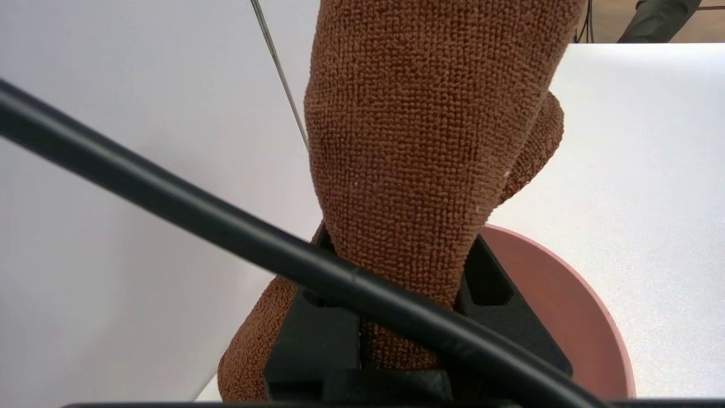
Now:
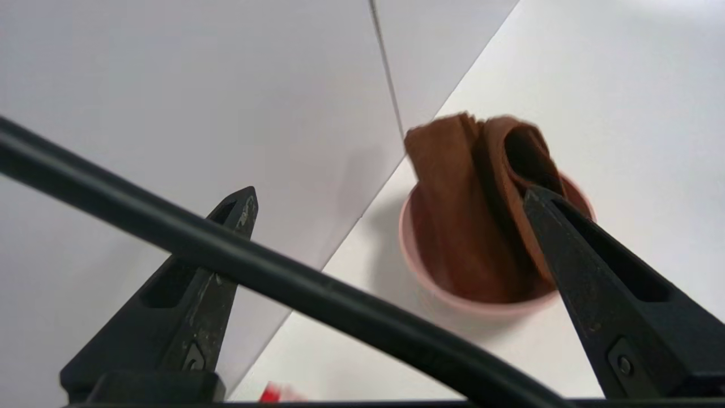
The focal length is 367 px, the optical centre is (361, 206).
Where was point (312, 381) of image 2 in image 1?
out of view
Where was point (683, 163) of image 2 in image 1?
[700, 231]
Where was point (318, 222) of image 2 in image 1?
[180, 333]
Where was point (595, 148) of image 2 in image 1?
[578, 212]
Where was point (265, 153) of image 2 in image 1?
[34, 230]
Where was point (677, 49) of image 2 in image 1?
[650, 96]
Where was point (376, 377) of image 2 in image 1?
out of view
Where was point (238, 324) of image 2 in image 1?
out of view
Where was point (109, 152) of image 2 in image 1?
out of view
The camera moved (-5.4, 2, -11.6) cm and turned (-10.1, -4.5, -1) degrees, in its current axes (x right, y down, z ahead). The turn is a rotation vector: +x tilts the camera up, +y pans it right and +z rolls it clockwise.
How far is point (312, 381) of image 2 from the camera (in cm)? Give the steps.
Same point in image 1: out of view, so can't triangulate
Depth ≈ 32.6 cm
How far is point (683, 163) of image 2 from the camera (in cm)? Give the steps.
Same point in image 1: (700, 231)
Lens distortion: small
Corrected for the turn = (700, 231) rotated by (10.1, 4.5, 1) degrees = (759, 172)
Disparity in x = 759 - 683 = 76 px
Pixels from centre = 759 - 361 = 398 px
Depth = (focal length · move right - pixels from centre · move ahead) / disparity = (367 · (-5.4) - 398 · (-11.6)) / 76 = (-1981.8 - (-4616.8)) / 76 = 2635 / 76 = 34.7 cm
